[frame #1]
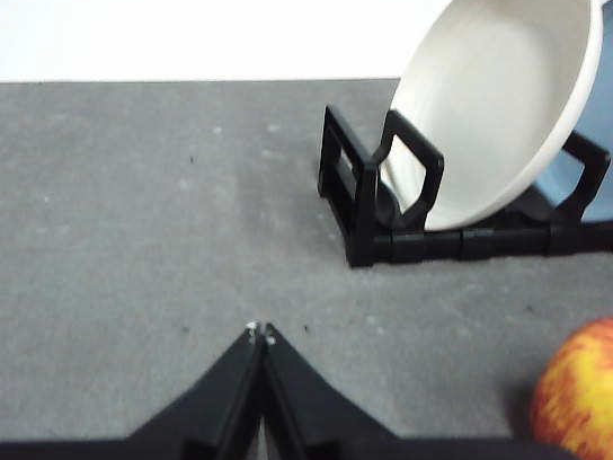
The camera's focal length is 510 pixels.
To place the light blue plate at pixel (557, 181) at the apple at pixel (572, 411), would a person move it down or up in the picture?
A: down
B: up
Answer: A
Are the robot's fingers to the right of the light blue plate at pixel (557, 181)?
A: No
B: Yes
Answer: A
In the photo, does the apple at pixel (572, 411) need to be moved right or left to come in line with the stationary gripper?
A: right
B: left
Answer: B
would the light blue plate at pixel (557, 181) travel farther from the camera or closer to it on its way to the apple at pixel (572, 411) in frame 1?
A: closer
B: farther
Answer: A
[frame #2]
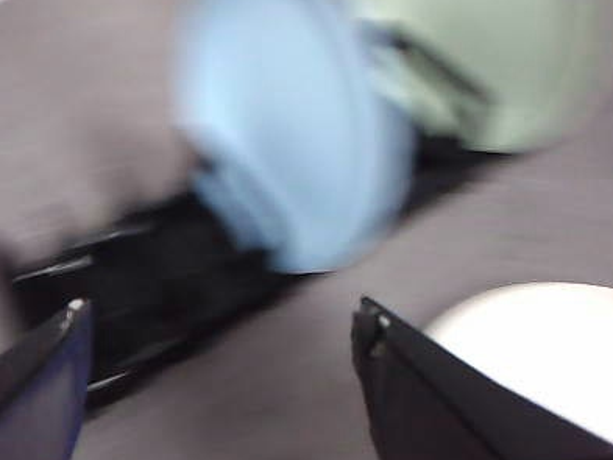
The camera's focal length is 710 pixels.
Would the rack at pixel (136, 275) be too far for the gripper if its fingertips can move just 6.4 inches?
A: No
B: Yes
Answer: B
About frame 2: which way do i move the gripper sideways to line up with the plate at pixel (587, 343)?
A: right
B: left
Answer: A
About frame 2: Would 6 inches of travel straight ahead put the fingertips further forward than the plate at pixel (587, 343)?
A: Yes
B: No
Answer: B
